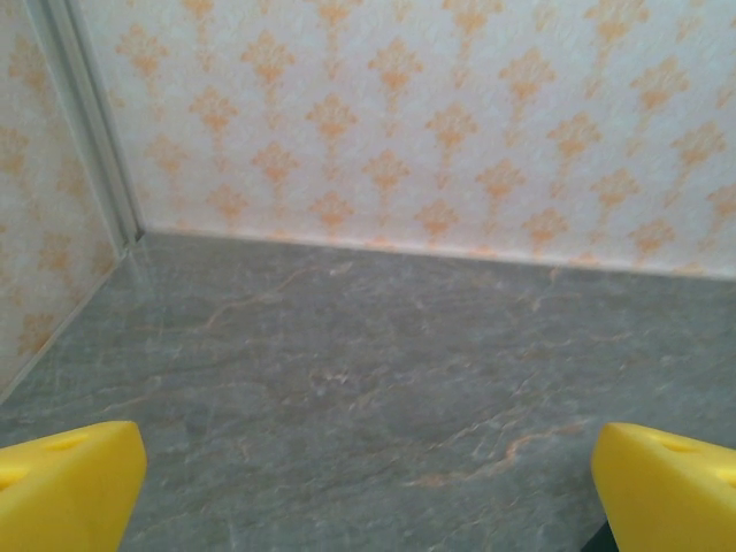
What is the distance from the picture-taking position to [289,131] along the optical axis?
55.1 centimetres

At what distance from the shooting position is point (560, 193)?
56.9cm

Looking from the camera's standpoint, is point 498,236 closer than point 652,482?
No

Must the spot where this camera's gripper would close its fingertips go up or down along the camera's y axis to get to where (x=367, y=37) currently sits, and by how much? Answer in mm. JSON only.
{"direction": "up", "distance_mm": 291}

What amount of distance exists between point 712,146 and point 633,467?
59.3cm

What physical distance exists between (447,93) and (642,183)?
268 millimetres

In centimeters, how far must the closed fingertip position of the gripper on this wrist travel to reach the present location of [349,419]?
32.2

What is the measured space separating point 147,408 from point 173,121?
349mm

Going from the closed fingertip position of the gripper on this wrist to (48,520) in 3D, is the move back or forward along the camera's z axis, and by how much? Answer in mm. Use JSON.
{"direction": "back", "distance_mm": 26}

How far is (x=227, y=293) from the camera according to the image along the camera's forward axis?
0.526 metres

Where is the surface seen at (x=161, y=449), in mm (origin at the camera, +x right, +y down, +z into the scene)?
(-166, 143, 372)

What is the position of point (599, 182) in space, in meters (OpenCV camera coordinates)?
(0.294, -0.117, 0.556)

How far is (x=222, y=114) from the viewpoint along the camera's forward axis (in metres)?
0.545

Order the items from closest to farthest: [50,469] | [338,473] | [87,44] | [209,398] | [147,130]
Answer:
[50,469] < [338,473] < [209,398] < [87,44] < [147,130]

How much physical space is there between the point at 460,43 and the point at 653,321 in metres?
0.380

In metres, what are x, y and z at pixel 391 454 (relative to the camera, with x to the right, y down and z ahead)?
(0.024, 0.148, 0.376)

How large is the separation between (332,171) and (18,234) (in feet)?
1.152

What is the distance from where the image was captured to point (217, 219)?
0.634 metres

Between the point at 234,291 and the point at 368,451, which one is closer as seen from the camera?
the point at 368,451

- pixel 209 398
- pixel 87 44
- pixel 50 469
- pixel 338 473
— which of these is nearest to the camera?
pixel 50 469

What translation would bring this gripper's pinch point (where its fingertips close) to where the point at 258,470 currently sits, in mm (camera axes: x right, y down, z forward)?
(-85, 121, 267)

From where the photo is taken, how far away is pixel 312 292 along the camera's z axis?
533 millimetres

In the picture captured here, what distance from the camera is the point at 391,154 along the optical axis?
21.96 inches

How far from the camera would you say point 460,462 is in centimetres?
37.3

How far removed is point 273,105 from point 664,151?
0.463 m

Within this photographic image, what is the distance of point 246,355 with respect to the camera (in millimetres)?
454
